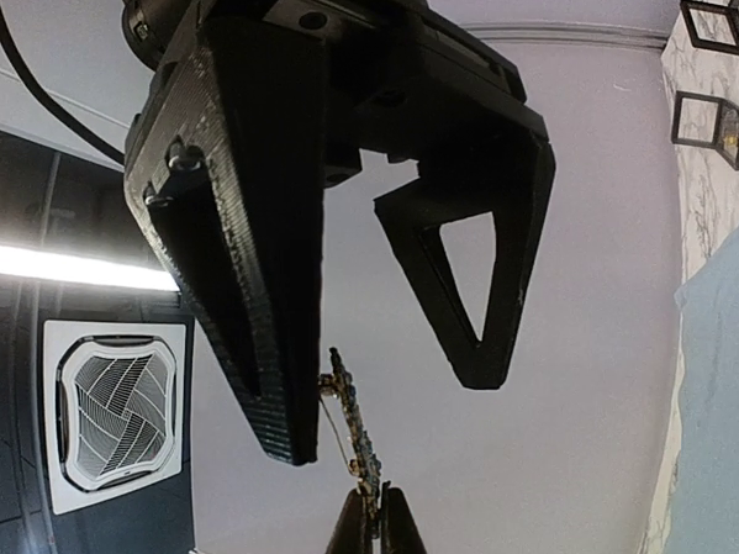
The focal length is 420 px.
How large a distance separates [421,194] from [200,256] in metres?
0.082

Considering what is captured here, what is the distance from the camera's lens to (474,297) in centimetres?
68.3

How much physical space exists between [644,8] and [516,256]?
2.512ft

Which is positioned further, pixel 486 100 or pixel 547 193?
pixel 547 193

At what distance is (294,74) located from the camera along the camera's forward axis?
0.066 meters

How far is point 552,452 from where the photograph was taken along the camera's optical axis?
1.977ft

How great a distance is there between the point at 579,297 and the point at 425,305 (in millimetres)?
573

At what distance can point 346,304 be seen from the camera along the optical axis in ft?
2.506

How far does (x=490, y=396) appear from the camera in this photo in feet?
2.143

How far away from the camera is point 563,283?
63.0 centimetres

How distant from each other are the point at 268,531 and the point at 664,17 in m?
1.301

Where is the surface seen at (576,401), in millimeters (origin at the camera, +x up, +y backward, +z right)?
(-201, -600, 338)

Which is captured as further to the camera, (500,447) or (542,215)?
(500,447)

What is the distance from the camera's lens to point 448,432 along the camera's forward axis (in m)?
0.671

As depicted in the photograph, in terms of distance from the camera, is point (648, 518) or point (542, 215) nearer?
point (542, 215)

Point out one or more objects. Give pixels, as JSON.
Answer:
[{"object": "brooch", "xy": [350, 420]}]

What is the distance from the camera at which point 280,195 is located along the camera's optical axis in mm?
63

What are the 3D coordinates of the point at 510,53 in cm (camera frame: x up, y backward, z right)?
(43.6, -70.1, 27.2)
